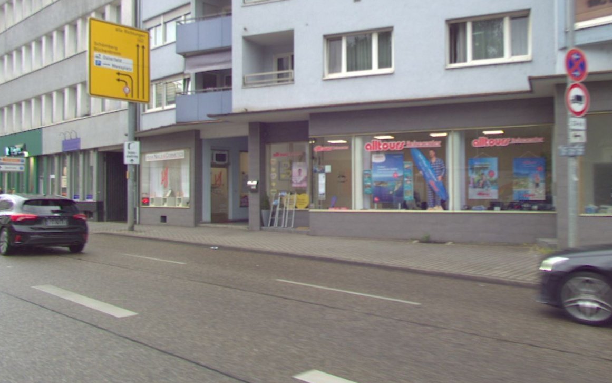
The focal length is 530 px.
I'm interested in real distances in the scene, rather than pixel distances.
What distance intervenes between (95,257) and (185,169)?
33.6ft

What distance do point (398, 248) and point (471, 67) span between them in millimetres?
5499

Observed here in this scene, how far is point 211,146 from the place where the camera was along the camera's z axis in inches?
871

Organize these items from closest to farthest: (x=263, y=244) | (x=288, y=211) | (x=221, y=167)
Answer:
(x=263, y=244), (x=288, y=211), (x=221, y=167)

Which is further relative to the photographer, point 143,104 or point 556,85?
point 143,104

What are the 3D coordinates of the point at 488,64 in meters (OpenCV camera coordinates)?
(5.15, -3.47, 14.47)

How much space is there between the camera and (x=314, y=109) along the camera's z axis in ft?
54.1

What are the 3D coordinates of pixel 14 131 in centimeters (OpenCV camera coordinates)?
(-1844, -374, 3449)

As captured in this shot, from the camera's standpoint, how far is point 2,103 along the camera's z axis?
3595 centimetres

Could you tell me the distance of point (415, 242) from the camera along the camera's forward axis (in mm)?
14806

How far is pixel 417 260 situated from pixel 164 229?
12.8m

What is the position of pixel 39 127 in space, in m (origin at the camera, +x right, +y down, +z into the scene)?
(-15.92, -3.75, 32.49)

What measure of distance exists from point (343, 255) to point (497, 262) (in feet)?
11.8

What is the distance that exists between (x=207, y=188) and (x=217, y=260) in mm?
10116

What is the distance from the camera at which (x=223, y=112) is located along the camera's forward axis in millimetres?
19535

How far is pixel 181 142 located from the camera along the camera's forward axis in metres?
22.0

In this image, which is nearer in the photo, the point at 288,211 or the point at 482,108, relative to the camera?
the point at 482,108

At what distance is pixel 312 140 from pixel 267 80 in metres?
2.53

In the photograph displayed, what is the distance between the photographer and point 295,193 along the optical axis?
21.4 metres

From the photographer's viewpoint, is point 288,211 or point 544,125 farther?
point 288,211

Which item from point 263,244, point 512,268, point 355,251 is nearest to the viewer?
point 512,268

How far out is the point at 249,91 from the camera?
17.9 m

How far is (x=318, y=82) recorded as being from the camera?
16.8 meters
